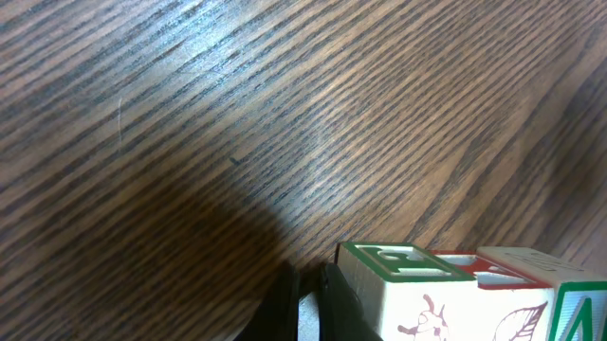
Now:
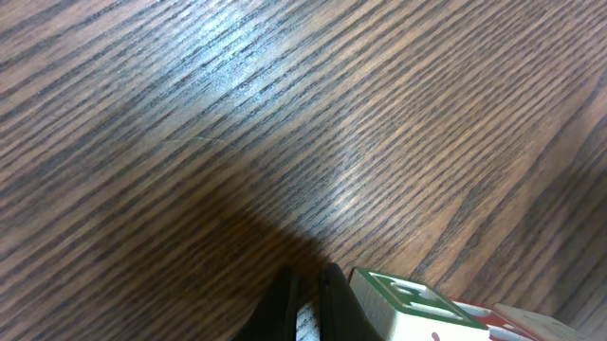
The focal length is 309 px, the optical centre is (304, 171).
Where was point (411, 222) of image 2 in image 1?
[417, 170]
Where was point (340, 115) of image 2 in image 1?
[353, 58]
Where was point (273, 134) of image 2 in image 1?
[287, 74]
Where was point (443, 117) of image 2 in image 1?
[449, 68]
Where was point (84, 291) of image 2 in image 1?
[85, 236]
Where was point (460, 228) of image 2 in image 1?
[461, 179]
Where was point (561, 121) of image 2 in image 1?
[553, 79]
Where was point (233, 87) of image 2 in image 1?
[246, 21]
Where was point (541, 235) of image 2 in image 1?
[531, 187]
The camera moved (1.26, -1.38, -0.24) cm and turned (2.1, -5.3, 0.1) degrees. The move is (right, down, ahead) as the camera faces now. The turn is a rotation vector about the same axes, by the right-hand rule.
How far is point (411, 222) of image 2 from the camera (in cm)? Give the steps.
Same point in image 1: (417, 170)
Lens distortion: small
Without the rotation = (417, 170) rotated by (-2.1, 5.3, -0.1) degrees = (451, 181)
Disparity in y = 181 - 222 = -41 px
Pixels from centre = 181 - 171 = 10 px
Depth = (focal length * move down - pixels from centre * move ahead) / disparity = (309 * (-1.38) - 10 * (-0.24)) / (-41) = (-426.42 - (-2.4)) / (-41) = -424.02 / (-41) = 10.3 cm
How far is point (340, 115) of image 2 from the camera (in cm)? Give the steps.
Same point in image 1: (353, 58)
Lens distortion: small
Without the rotation = (353, 58) rotated by (-2.1, 5.3, -0.1) degrees = (382, 69)
Disparity in y = 69 - 115 = -46 px
Pixels from centre = 69 - 171 = -102 px
Depth = (focal length * move down - pixels from centre * move ahead) / disparity = (309 * (-1.38) - (-102) * (-0.24)) / (-46) = (-426.42 - 24.48) / (-46) = -450.9 / (-46) = 9.8 cm
